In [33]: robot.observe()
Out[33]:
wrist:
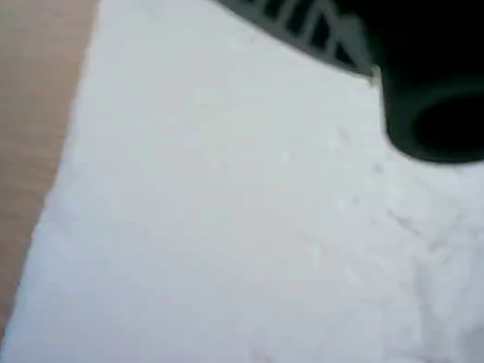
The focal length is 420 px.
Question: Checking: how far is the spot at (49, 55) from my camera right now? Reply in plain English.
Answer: Maybe 205 millimetres.

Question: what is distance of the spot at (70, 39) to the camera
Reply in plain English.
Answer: Roughly 204 millimetres from the viewpoint.

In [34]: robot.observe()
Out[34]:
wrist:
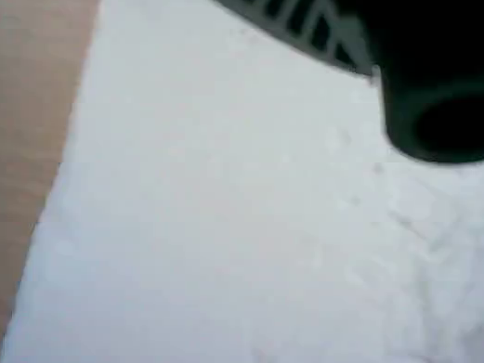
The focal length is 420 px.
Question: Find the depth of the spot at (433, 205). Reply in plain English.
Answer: Estimated at 214 millimetres.

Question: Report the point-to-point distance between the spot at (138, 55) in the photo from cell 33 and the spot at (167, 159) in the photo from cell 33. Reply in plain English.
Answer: About 51 millimetres, straight-line.

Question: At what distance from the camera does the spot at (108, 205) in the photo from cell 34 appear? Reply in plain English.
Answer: It's roughly 215 millimetres from the lens.

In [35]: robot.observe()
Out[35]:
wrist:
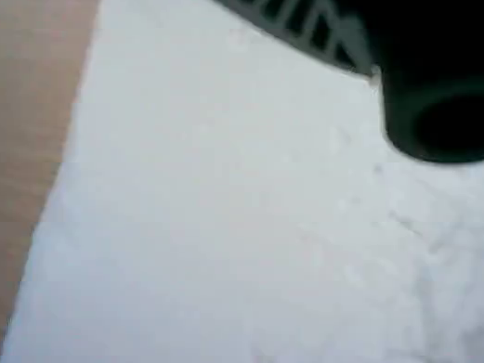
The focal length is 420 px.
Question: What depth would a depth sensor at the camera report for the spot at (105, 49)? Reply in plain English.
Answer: I'd say 204 millimetres.

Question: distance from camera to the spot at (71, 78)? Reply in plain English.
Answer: Maybe 206 millimetres.

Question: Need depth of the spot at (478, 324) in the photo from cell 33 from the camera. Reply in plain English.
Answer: 227 millimetres.

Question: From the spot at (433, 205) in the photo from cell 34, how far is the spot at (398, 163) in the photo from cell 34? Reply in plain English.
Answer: I get 30 millimetres.

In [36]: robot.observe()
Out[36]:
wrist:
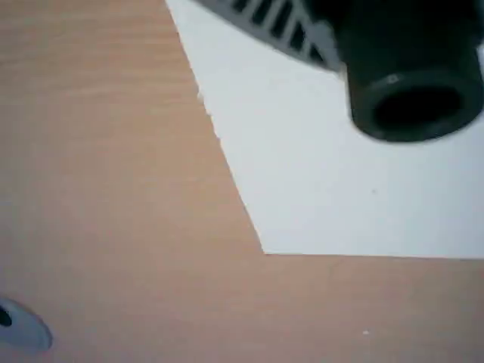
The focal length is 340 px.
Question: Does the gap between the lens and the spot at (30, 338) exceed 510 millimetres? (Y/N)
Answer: N

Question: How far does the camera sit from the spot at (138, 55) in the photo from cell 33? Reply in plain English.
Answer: Depth: 205 millimetres.

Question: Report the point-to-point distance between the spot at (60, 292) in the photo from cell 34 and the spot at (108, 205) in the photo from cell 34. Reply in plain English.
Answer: Estimated: 52 millimetres.

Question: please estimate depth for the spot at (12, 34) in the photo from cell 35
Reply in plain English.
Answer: Approximately 203 millimetres.

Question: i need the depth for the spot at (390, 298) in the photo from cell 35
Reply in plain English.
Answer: I'd say 224 millimetres.

